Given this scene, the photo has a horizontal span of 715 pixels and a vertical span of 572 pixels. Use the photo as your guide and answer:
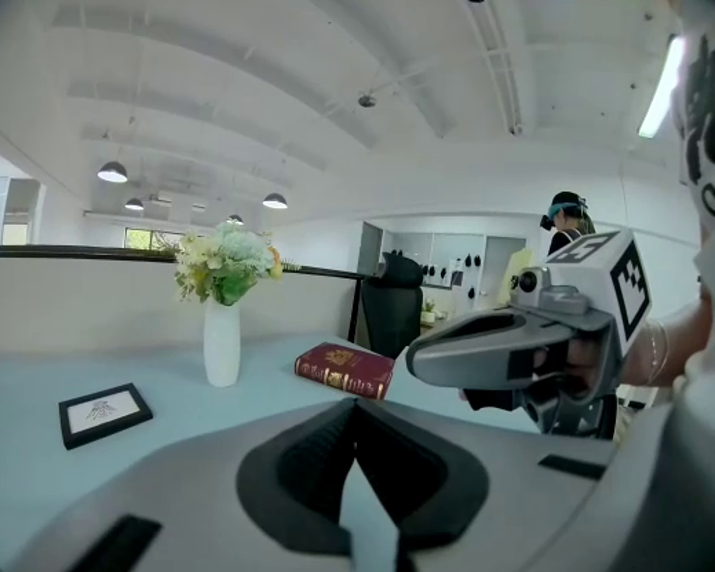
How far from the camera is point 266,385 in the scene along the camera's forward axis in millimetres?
399

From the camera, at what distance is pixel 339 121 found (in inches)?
120.61

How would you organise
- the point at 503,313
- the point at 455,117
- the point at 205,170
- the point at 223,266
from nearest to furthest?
1. the point at 503,313
2. the point at 223,266
3. the point at 455,117
4. the point at 205,170

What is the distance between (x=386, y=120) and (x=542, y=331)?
4.119 metres

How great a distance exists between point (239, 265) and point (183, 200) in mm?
6266

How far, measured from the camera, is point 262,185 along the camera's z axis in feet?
15.649

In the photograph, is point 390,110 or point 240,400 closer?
point 240,400

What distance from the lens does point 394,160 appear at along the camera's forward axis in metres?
3.549

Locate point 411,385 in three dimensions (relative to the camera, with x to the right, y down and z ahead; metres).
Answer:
(0.141, 0.257, 0.498)

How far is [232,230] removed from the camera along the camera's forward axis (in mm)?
286

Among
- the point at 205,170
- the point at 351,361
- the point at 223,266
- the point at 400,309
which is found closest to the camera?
the point at 223,266

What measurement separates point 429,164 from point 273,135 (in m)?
2.947

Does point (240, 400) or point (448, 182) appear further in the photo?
point (448, 182)

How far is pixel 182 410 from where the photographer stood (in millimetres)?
253

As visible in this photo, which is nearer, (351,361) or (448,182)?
(351,361)

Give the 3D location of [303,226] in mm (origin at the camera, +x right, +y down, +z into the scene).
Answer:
(-1324, -1482, 4968)

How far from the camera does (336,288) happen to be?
0.940m

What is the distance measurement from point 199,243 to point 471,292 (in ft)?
15.571

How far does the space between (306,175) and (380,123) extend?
7.208 feet

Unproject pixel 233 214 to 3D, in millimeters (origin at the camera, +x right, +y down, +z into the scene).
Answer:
(-3468, -2060, 5178)

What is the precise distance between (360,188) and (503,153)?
2.618 metres

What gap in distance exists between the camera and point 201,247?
0.256 meters

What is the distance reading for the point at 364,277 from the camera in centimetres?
106.0
